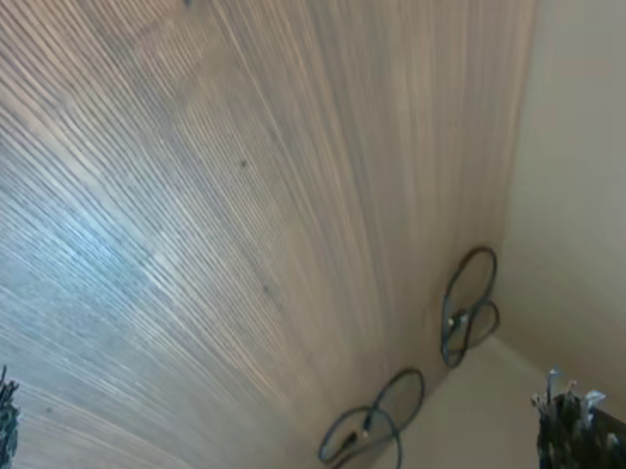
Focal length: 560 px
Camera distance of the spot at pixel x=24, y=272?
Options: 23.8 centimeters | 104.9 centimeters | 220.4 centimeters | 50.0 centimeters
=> 23.8 centimeters
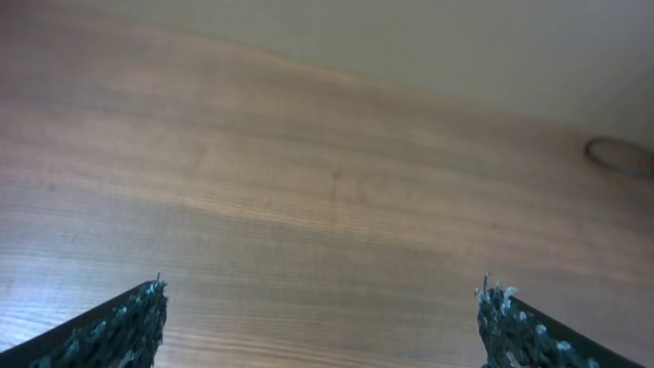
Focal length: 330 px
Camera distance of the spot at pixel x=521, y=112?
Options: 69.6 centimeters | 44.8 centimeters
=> 69.6 centimeters
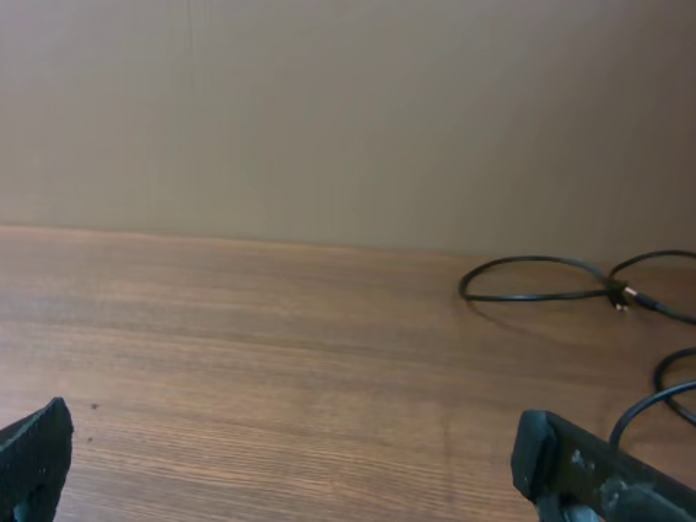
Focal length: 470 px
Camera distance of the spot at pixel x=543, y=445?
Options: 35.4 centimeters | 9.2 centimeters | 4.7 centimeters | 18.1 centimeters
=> 9.2 centimeters
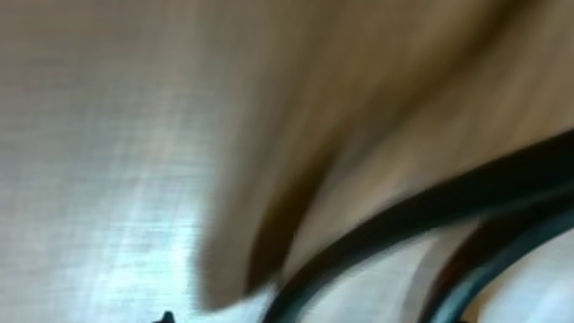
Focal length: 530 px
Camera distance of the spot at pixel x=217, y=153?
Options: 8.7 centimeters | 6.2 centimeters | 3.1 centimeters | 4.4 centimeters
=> 8.7 centimeters
